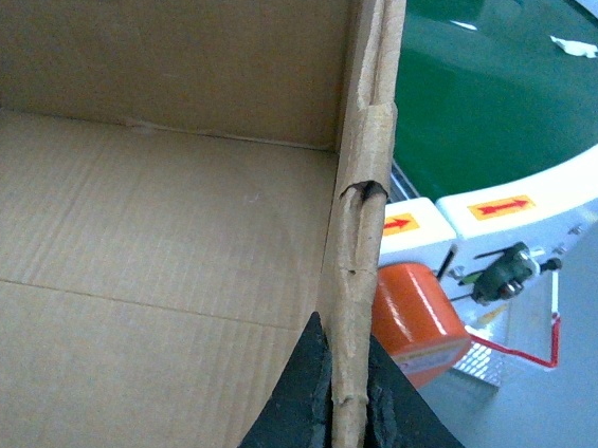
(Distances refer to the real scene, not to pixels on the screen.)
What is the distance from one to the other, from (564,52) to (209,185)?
94.3cm

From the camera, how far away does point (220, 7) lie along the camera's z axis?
23.1cm

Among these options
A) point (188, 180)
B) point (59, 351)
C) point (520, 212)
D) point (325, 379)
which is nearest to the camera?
point (325, 379)

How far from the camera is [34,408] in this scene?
0.229 meters

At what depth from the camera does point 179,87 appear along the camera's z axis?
29.2 centimetres

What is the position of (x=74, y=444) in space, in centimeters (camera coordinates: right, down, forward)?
(-11.9, 11.7, 22.1)

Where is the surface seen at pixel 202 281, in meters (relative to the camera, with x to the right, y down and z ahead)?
(-0.061, 0.037, 0.268)

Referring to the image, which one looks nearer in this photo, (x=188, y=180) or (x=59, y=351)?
(x=59, y=351)

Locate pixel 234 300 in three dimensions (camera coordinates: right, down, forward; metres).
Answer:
(-0.040, 0.047, 0.261)

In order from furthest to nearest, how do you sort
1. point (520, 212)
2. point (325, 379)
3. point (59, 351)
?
point (520, 212)
point (59, 351)
point (325, 379)

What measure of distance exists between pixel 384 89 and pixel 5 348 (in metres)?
0.261

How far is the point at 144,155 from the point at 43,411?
18.1 cm

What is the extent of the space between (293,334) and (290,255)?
0.169ft

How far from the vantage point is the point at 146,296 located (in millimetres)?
263

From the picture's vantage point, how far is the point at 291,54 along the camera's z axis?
0.830ft

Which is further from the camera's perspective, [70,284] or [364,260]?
[70,284]

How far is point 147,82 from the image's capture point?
0.292 meters

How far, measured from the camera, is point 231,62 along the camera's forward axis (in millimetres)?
265

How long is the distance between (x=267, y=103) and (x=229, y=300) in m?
0.138

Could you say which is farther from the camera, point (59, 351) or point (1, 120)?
point (1, 120)

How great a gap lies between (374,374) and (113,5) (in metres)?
0.252

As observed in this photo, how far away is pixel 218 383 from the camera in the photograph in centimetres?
23.8

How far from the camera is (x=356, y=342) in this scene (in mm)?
70
